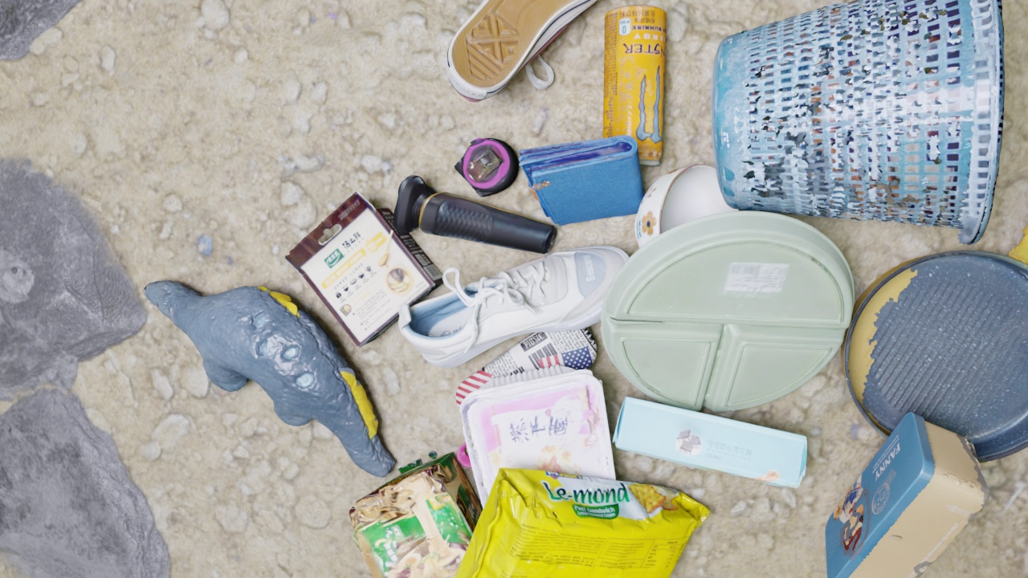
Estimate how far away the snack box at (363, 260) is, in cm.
78.4
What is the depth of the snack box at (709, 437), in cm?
71.8
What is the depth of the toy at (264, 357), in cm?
80.7
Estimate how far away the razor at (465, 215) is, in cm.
75.6
